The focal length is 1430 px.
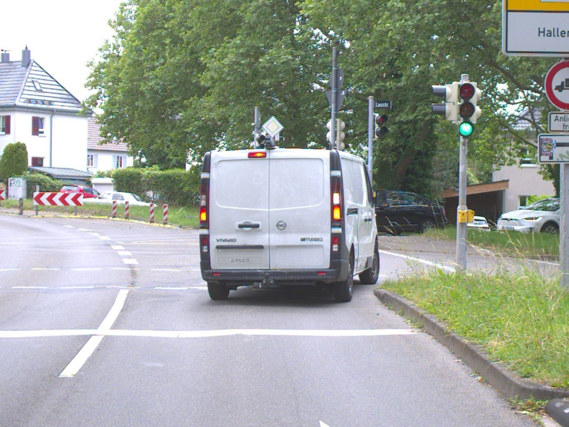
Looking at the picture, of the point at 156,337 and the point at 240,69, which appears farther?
the point at 240,69

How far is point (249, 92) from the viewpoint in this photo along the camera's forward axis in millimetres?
54383

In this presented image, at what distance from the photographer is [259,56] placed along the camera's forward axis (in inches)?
1993

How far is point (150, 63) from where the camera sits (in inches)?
2320

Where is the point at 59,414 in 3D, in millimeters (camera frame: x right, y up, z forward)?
(-1512, -1342, 9602)

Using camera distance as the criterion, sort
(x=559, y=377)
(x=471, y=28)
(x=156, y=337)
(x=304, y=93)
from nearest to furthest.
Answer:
(x=559, y=377) → (x=156, y=337) → (x=471, y=28) → (x=304, y=93)

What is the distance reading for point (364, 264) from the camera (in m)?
18.6

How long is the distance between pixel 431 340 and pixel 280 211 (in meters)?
3.82

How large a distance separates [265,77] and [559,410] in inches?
1713

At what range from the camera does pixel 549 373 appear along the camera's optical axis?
10.3 meters

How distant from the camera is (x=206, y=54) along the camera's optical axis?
58.8 m

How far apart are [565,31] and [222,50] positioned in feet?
130

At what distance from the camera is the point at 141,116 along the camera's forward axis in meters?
62.4

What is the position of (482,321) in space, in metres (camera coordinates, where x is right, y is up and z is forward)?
(1.84, -0.99, 13.24)

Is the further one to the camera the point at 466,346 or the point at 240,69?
the point at 240,69

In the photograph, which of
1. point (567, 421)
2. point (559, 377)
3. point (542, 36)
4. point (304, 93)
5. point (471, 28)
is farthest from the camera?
point (304, 93)

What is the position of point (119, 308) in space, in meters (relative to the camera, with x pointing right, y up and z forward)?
(-2.02, -1.15, 17.42)

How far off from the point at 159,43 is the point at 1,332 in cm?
4816

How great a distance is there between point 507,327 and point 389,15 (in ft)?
78.9

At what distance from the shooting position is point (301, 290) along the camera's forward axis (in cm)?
1782

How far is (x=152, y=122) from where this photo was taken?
6439cm

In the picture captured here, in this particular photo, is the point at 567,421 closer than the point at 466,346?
Yes

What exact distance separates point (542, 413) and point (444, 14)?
87.3 feet
